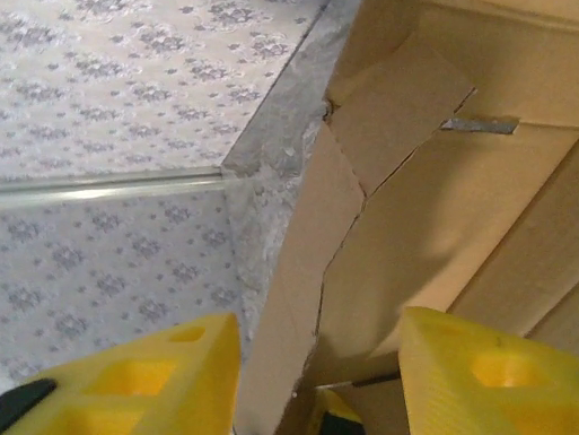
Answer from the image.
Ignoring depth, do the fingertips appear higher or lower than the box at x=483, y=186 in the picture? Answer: lower
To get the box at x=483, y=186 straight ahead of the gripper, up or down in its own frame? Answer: down
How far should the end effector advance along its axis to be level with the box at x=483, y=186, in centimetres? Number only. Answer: 15
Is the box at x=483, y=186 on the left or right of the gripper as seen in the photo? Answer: right
